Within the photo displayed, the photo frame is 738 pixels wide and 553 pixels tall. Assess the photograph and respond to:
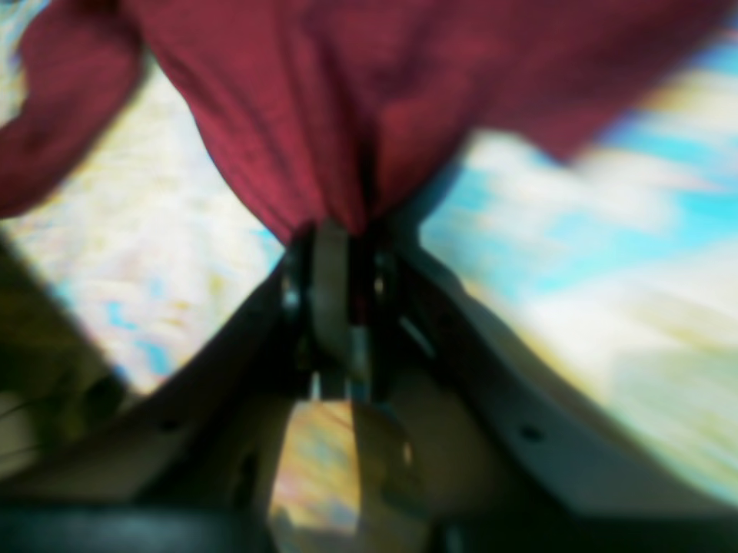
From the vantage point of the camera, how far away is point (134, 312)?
0.574 ft

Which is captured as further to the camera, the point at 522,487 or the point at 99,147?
the point at 99,147

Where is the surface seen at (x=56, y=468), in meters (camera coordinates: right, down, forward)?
(-0.037, 0.023, 0.048)

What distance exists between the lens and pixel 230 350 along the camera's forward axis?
0.073 meters

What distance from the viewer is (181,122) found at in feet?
0.521

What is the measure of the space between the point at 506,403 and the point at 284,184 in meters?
0.090

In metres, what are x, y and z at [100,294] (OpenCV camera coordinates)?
(-0.124, 0.008, 0.187)

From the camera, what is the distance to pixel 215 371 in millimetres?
67

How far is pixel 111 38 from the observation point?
164 millimetres

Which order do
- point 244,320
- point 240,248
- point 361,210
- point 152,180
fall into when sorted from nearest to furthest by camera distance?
point 244,320 < point 361,210 < point 240,248 < point 152,180

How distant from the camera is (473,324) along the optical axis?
7.9 cm

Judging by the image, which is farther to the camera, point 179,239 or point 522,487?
point 179,239

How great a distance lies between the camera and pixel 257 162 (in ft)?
0.422

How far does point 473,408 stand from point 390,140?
0.233 ft

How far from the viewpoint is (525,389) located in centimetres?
6.5

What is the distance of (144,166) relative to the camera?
0.172 m

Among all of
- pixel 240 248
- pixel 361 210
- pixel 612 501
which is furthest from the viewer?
pixel 240 248

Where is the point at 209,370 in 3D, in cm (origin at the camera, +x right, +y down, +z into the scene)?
(-2.6, 1.5, 6.8)

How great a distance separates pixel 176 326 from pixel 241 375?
0.111 metres

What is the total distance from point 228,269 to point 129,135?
0.080 meters

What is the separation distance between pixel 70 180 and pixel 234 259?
0.376 feet

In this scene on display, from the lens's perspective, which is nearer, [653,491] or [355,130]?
[653,491]
